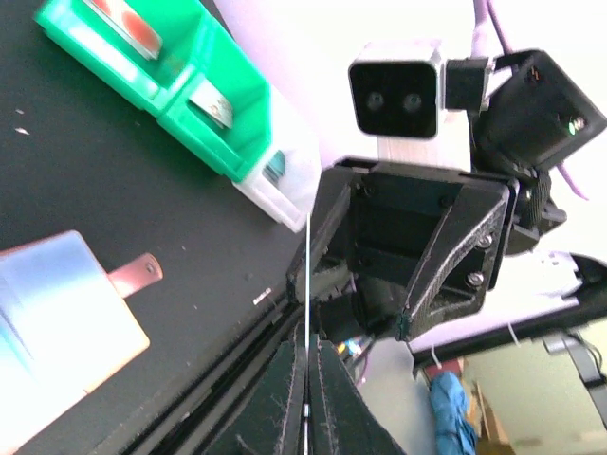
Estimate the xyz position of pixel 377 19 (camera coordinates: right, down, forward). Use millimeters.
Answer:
(136, -392, 687)

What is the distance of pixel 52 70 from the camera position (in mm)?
321

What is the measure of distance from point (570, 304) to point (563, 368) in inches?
79.55

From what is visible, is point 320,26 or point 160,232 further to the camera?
point 320,26

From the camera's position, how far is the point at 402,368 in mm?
730

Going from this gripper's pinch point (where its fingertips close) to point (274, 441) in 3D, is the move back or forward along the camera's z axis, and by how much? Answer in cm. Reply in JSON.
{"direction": "back", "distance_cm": 4.4}

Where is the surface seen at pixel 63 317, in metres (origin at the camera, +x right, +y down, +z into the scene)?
(-0.152, 0.055, 0.232)

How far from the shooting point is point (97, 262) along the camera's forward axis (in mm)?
265

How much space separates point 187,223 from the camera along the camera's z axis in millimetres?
387

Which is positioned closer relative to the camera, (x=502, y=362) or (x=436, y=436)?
(x=436, y=436)

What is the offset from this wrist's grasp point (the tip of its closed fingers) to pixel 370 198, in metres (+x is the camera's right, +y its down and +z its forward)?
(0.035, -0.050, 0.110)

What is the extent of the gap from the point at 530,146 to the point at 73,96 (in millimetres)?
367

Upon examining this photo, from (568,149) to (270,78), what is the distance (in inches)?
25.91

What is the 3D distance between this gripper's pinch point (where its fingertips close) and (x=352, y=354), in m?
0.487

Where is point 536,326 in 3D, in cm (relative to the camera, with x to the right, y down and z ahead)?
(44.0, 18.4, 70.0)

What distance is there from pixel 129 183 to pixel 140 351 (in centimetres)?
15.4

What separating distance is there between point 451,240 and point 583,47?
609 mm

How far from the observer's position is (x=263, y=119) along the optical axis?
489 millimetres

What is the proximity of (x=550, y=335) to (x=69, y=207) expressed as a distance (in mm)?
790

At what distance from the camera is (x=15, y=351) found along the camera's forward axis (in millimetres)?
206

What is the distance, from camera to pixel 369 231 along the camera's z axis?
0.215 metres

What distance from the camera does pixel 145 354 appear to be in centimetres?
28.5

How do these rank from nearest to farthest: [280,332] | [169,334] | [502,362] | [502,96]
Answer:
[502,96] < [169,334] < [280,332] < [502,362]

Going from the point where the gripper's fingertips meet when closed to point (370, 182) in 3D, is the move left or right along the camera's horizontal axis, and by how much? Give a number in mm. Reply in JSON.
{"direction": "right", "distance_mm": 35}

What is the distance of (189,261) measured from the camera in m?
0.366

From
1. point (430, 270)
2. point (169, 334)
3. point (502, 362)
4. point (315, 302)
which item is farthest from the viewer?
point (502, 362)

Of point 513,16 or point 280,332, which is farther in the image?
point 513,16
